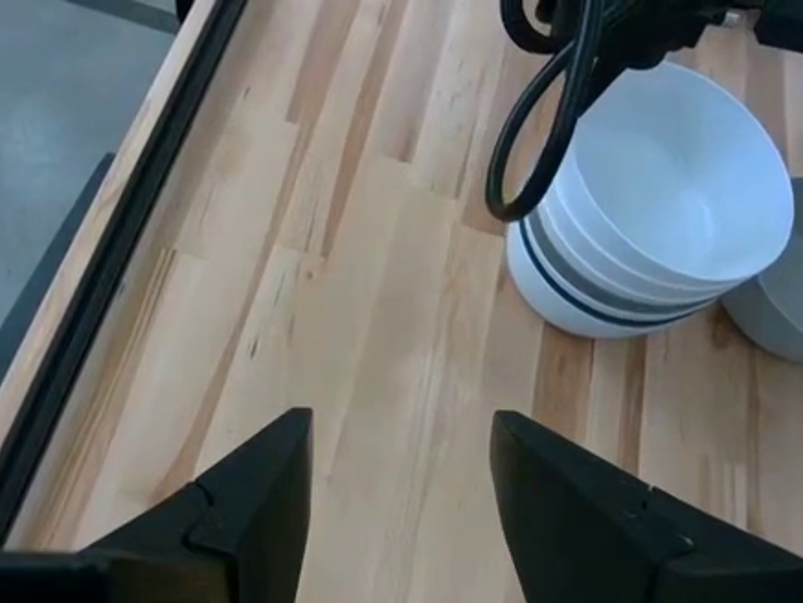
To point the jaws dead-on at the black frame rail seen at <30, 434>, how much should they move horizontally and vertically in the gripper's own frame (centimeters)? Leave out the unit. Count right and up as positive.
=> (-22.2, -13.4)
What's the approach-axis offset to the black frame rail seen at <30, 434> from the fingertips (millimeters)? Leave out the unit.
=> 239
